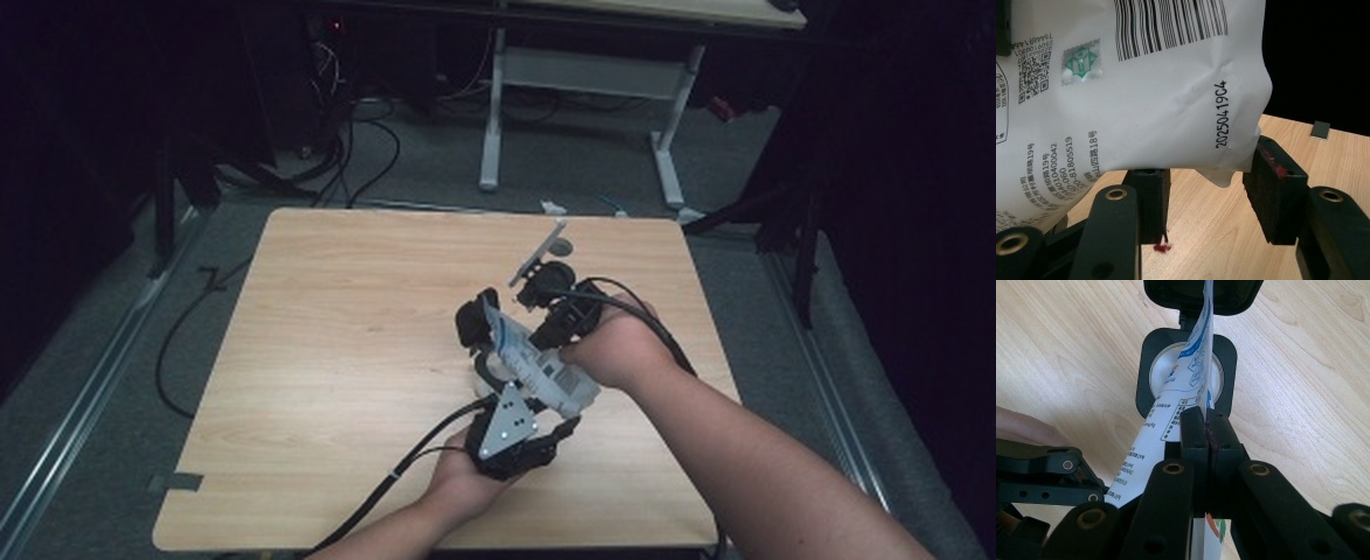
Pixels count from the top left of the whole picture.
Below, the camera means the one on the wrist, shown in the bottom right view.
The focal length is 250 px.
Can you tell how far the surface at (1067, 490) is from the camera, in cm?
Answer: The camera is separated from the surface at (1067, 490) by 13.0 cm.
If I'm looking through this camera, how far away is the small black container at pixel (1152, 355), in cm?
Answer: The small black container at pixel (1152, 355) appears at a camera distance of 19.2 cm.
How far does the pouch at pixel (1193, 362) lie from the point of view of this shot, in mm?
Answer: The camera is separated from the pouch at pixel (1193, 362) by 152 mm.
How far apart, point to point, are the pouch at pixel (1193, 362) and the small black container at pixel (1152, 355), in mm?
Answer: The vector from the pouch at pixel (1193, 362) to the small black container at pixel (1152, 355) has a length of 52 mm.
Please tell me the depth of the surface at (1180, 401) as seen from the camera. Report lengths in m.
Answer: The distance from the camera to the surface at (1180, 401) is 0.149 m.
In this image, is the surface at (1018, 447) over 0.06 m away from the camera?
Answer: Yes
